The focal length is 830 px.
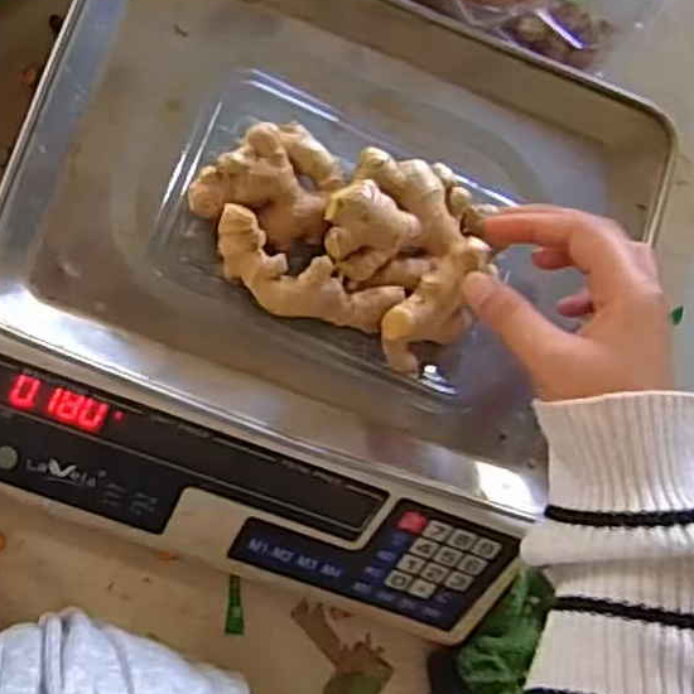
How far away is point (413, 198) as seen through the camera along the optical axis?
1.390 ft

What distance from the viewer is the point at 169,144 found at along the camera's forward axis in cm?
42.1

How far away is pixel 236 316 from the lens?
418 millimetres

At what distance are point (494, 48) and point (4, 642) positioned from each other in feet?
1.309

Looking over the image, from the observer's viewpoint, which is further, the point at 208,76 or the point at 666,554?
the point at 208,76

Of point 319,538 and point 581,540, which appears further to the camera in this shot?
point 319,538

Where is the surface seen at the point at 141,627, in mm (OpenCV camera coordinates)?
(-124, 168, 483)

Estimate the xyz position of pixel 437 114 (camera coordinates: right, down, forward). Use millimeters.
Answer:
(46, -129, 477)

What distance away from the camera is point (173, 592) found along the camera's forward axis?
1.607ft

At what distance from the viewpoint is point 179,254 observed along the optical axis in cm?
40.9

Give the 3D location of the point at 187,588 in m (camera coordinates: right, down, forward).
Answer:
(-0.098, 0.146, 0.493)

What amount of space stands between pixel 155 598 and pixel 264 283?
214 mm

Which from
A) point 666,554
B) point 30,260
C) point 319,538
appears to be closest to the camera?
point 666,554

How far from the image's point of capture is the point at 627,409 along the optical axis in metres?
0.356

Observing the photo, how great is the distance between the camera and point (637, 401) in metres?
0.357

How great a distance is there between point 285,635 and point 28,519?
172 mm

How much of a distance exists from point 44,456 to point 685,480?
30.8 cm

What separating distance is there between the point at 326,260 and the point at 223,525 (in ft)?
0.555

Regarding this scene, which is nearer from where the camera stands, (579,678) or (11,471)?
(579,678)

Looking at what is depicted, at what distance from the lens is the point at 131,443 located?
43.5cm

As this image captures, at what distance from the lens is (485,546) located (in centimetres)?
48.4

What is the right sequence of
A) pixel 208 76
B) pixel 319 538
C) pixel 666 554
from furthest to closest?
pixel 319 538 → pixel 208 76 → pixel 666 554

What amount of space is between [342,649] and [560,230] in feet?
0.947
